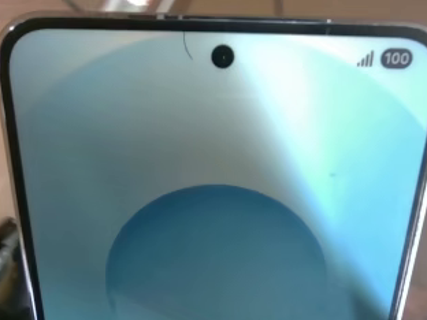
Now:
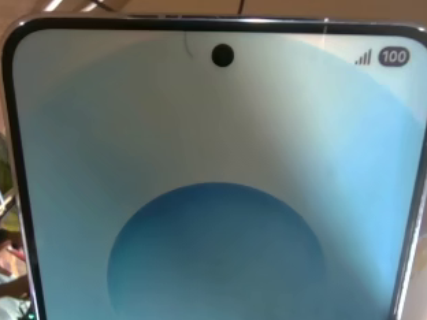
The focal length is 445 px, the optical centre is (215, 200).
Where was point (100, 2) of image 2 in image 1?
hidden
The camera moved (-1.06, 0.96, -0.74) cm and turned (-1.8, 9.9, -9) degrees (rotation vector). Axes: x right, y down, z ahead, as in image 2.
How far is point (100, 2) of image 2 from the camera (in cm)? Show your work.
Match in image 1: hidden, so can't triangulate
Depth ~ 66.1 cm
